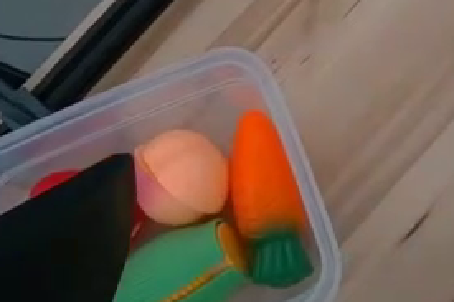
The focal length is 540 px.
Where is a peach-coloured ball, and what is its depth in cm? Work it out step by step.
Position in the image: (184, 170)
Opposite edges: (178, 131), (186, 223)
Size in the image = sqrt((186 - 178)^2 + (223 - 131)^2) = 92 px
Physical size: about 4.8 cm
Depth = focal length * physical size / size in the image = 540 * 4.8 / 92 = 28.2 cm
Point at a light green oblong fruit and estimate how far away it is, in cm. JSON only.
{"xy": [184, 273], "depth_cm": 25.9}
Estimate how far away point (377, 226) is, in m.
0.288
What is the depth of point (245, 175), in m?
0.276
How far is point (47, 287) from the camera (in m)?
0.071
